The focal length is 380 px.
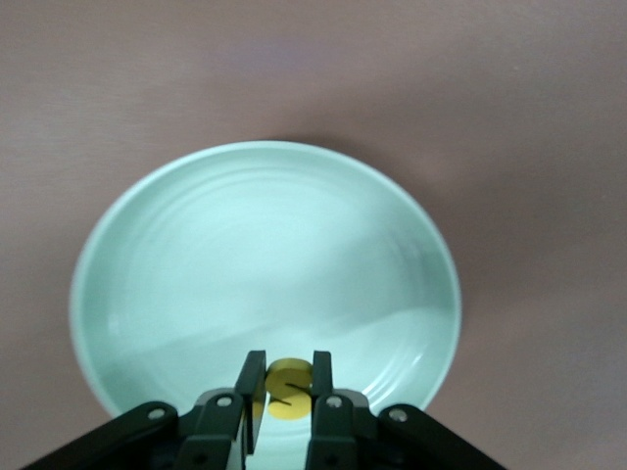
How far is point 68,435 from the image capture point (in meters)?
0.242

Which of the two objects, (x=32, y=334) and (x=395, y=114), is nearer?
(x=395, y=114)

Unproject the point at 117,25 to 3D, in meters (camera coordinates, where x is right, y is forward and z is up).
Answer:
(-0.092, 0.173, 0.097)

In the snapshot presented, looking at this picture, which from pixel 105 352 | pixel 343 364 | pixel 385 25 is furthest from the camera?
pixel 343 364

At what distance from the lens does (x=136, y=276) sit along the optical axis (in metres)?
0.198

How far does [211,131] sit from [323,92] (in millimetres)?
59

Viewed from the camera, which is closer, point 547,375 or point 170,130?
point 170,130

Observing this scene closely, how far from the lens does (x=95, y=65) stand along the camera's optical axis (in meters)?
0.178

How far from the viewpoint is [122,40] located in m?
0.175

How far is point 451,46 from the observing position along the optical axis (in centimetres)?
18.4

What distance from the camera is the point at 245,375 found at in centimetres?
13.7

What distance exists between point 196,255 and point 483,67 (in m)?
0.176

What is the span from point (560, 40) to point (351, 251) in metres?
0.148

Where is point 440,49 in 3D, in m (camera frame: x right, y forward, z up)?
(0.061, 0.184, 0.092)

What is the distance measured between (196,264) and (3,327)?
0.122 meters

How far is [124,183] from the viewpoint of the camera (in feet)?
0.639

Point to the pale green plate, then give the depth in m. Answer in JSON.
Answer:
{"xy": [254, 244], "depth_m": 0.203}

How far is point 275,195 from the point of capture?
7.60 inches
